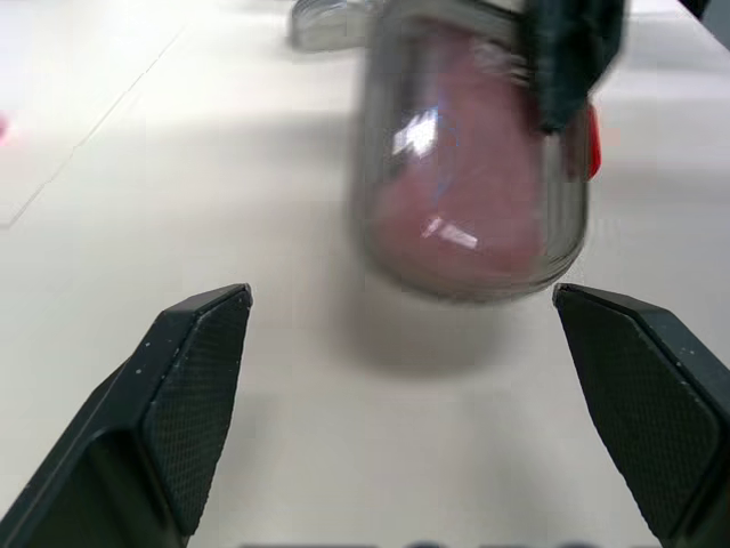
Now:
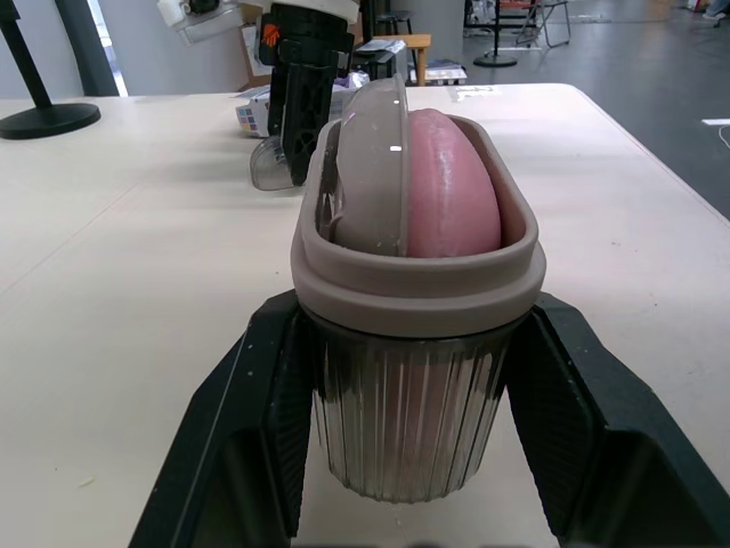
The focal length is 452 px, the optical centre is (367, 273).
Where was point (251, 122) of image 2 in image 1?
out of view
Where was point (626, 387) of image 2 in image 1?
on the gripper
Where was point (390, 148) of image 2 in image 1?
moved
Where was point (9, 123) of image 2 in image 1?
out of view
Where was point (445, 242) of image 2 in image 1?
moved
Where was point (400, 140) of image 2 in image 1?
moved
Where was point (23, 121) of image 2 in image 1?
out of view
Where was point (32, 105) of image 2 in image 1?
out of view
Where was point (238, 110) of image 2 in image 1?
out of view
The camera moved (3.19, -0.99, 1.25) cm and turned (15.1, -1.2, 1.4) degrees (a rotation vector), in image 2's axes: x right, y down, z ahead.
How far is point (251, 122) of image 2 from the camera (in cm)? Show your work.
Same point in image 1: out of view, so can't triangulate
Estimated depth ≈ 41.5 cm
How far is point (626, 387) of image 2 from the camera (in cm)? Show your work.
Same point in image 1: it moves with the camera, so can't triangulate
Estimated depth ≈ 6.2 cm
